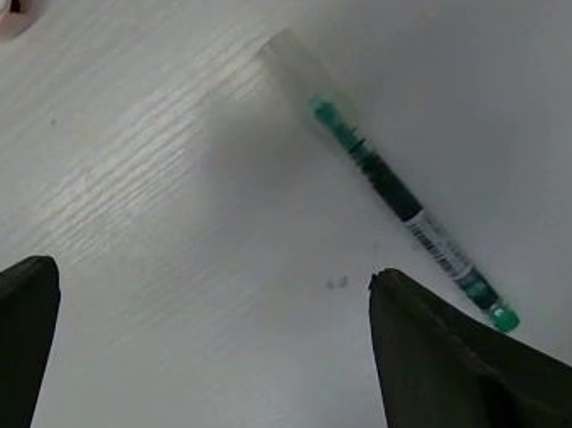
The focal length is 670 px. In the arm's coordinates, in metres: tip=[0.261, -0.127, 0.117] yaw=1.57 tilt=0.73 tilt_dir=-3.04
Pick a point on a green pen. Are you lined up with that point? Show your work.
Green pen: at (301, 74)
Going straight down, the gripper lands at: (247, 203)
Offset right in the picture ≈ 0.020 m
Offset up in the picture ≈ 0.048 m
Picture right, in the arm's axes = (cos(yaw), sin(yaw)) = (cos(1.57), sin(1.57)) = (0.001, 1.000)
Picture up, in the arm's axes = (-sin(yaw), cos(yaw)) = (-1.000, 0.001)
Move = offset right × picture right + offset up × picture up = 0.020 × (0.001, 1.000) + 0.048 × (-1.000, 0.001) = (-0.048, 0.020) m
New position = tip + move = (0.261, -0.127) + (-0.048, 0.020) = (0.213, -0.107) m
Distance to move = √((-0.048)² + 0.020²) = 0.052 m
Lined up (within 0.02 m)? 0.052 ≥ 0.02, so no
